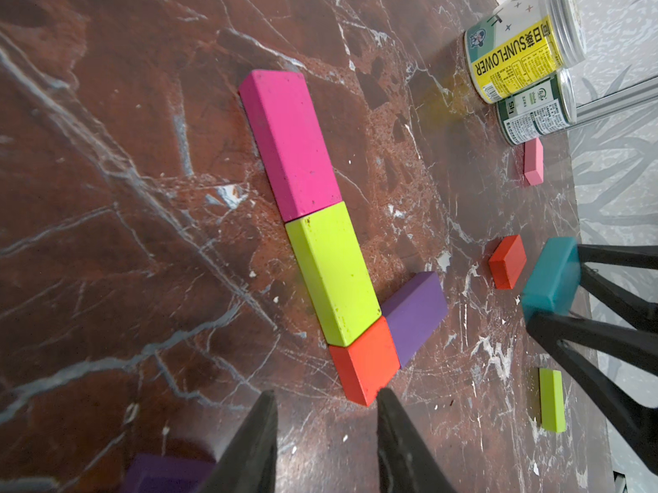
* **the spot at 555,143 distance from viewpoint:** 54.5cm.
* **deeper object, the spot at 57,133 vs the spot at 175,112:** The spot at 175,112.
* **the spot at 326,469 vs the spot at 450,343 closest:** The spot at 326,469.
* **the spot at 92,395 depth (from camera):** 8.5cm.
